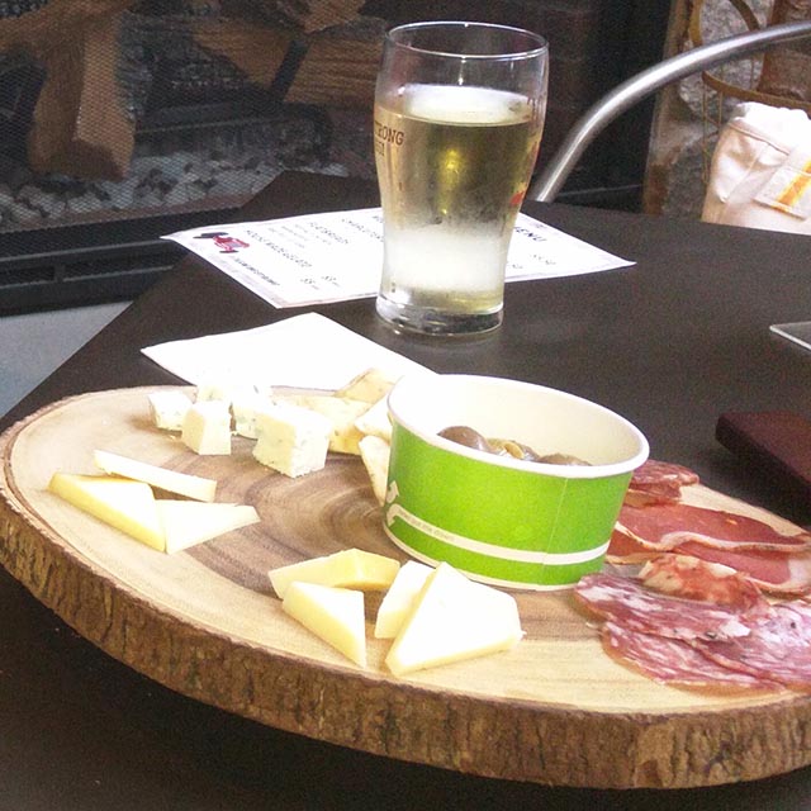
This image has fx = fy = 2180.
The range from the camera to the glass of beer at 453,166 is 102.9 centimetres.
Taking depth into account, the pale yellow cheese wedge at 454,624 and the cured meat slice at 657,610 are 7.9 centimetres apart.
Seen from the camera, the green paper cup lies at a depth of 76.7 centimetres.
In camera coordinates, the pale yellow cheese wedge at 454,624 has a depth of 71.3 centimetres.
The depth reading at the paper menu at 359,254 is 119.7 centimetres.
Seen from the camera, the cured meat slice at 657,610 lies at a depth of 74.9 centimetres.
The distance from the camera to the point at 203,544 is 76.4 centimetres.
